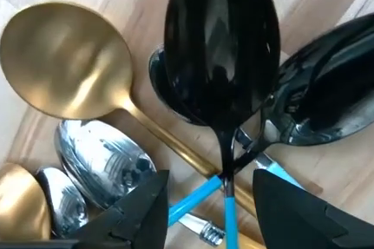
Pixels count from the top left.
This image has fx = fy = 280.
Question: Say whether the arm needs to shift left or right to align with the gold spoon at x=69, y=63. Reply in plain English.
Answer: Measured against the claw, the gold spoon at x=69, y=63 lies left.

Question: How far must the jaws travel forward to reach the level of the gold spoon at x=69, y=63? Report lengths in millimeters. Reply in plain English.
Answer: The forward offset of the gold spoon at x=69, y=63 from the gripper's fingertips along the gripper's axis is 29 millimeters.

